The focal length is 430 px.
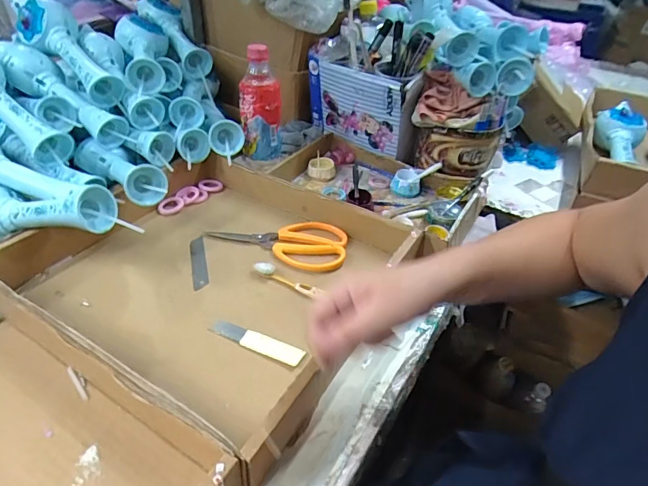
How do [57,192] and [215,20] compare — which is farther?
[215,20]

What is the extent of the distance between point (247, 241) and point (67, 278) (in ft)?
0.702

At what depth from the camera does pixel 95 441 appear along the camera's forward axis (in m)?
0.359

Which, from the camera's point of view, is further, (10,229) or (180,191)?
(180,191)

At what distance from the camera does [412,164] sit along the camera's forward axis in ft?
2.398

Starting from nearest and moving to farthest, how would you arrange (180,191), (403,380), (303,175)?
(403,380), (180,191), (303,175)

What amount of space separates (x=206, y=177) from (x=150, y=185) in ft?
0.553

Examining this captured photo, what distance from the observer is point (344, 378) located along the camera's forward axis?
424mm

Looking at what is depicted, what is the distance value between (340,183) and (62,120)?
0.406 m

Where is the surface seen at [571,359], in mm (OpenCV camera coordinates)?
(479, 226, 826)

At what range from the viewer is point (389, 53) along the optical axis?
0.679m

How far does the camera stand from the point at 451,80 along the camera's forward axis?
2.180ft

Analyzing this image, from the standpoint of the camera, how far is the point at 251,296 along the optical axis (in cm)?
50.3

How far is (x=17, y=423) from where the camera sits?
1.209 ft

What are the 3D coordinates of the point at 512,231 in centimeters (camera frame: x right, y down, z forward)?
(17.3, -1.1, 39.2)

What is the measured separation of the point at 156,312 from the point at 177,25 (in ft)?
1.769

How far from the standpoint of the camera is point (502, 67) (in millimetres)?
618

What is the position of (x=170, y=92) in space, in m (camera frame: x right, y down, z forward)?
(-0.251, -0.245, 0.697)

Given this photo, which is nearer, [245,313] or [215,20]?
[245,313]

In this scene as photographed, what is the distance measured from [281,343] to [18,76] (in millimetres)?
520

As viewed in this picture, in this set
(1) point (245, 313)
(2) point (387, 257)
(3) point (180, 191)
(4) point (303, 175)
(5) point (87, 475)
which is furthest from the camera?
(4) point (303, 175)

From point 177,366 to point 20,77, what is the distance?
0.471m

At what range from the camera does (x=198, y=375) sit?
1.368 ft
